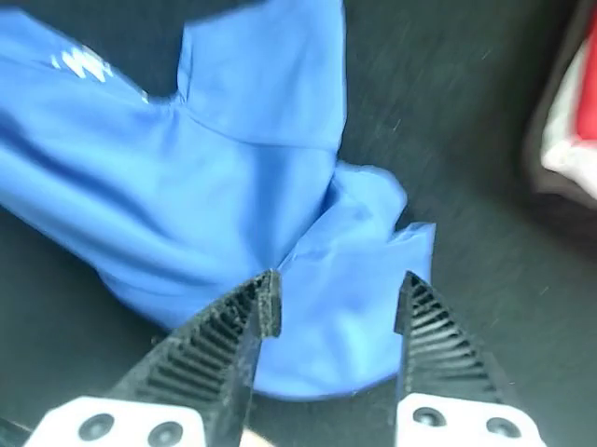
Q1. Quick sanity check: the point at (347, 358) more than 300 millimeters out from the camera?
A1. no

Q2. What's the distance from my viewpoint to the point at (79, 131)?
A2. about 240 millimeters

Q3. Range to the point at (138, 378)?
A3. about 87 millimeters

